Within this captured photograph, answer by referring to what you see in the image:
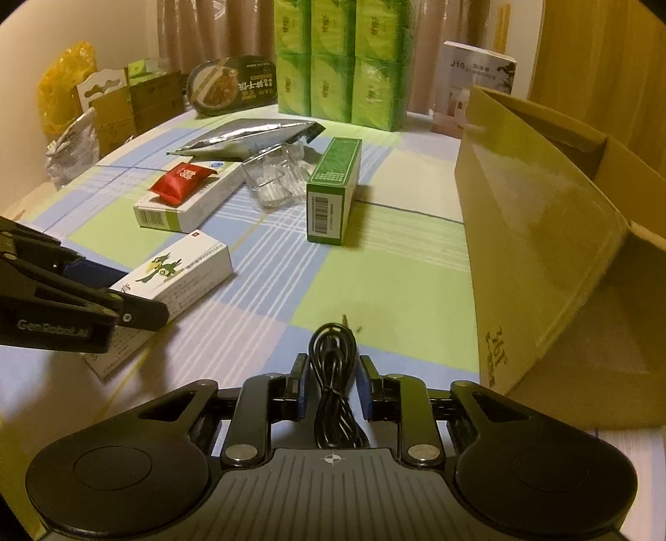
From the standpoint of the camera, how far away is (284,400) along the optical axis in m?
0.091

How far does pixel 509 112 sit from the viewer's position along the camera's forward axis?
0.516 feet

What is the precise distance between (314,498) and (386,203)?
29.7 centimetres

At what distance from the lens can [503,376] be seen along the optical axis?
13.4cm

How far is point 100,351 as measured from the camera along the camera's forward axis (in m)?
0.104

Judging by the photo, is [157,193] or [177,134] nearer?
[157,193]

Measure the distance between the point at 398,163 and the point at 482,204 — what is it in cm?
19.6

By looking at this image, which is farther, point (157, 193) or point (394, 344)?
point (157, 193)

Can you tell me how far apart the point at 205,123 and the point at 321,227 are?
455mm

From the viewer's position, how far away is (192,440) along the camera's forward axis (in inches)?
2.42

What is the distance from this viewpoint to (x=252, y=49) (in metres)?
1.214

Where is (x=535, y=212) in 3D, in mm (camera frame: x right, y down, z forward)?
(98, -37, 124)

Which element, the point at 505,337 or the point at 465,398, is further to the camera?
the point at 505,337

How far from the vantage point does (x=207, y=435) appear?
0.070 m

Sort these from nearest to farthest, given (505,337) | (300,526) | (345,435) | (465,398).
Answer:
(300,526) < (465,398) < (345,435) < (505,337)

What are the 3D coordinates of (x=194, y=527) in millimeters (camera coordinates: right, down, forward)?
(-22, 38, 35)

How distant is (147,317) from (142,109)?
124.0 centimetres

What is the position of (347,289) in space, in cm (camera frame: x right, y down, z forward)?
(1.2, 0.1, 22.0)

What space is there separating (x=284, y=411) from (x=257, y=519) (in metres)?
0.051

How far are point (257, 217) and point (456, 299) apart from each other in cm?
19.0

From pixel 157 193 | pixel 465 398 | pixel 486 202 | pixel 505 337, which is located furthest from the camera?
pixel 157 193

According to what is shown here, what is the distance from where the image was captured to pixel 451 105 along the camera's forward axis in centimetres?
46.1

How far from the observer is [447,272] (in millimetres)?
238
